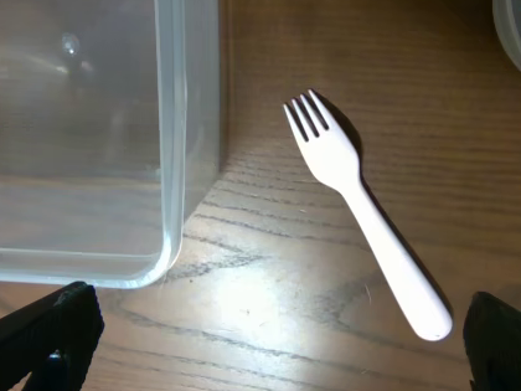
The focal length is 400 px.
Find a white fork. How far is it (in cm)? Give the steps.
Pixel: (328, 150)
Edges: (297, 99), (440, 338)
Size in the image = √((440 − 297)² + (338 − 99)²) = 279 px
True size ≈ 15.8 cm
Distance = focal length × true size / size in the image = 400 × 15.8 / 279 = 22.7 cm
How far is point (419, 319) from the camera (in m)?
0.230
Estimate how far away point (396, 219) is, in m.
0.224
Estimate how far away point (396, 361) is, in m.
0.241
